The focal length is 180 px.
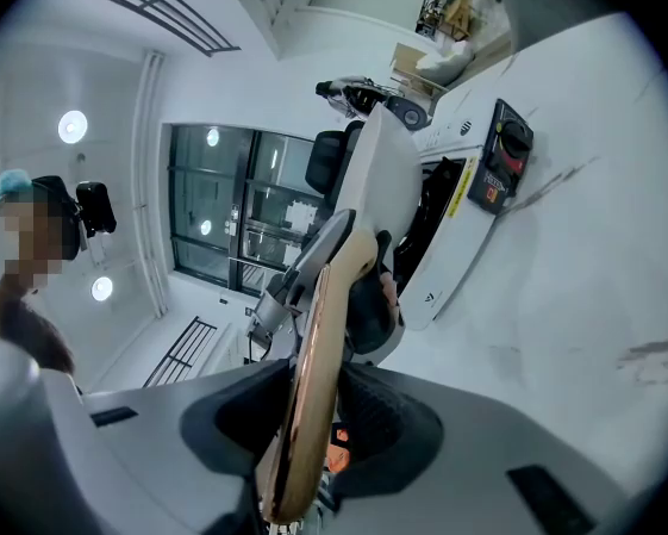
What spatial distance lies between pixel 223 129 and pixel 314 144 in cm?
299.9

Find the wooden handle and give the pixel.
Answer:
(322,347)

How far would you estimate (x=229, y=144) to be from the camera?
2537 mm

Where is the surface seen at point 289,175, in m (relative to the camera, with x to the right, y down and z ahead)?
(-0.735, -1.590, 2.847)

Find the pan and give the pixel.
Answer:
(386,168)

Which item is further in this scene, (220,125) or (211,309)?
(211,309)

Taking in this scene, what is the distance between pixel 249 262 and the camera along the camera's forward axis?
3506 mm

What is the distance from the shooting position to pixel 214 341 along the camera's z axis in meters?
3.600

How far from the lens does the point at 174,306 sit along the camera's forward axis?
384.8 cm

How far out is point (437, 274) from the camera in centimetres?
22.7

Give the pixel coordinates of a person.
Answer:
(29,274)

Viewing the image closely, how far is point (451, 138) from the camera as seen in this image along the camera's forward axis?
0.212 meters

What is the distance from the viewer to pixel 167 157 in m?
2.411

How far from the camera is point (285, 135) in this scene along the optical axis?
2.474 metres

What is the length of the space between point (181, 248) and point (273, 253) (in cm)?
244.2

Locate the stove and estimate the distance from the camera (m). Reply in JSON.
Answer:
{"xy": [447, 246], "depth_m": 0.212}

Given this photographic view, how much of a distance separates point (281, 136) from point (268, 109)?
0.499 meters

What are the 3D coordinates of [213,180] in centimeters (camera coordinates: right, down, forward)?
(-227.1, -170.4, 282.1)

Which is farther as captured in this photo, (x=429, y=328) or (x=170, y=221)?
(x=170, y=221)

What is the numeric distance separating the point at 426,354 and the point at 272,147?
340.3cm

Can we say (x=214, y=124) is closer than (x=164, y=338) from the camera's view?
Yes
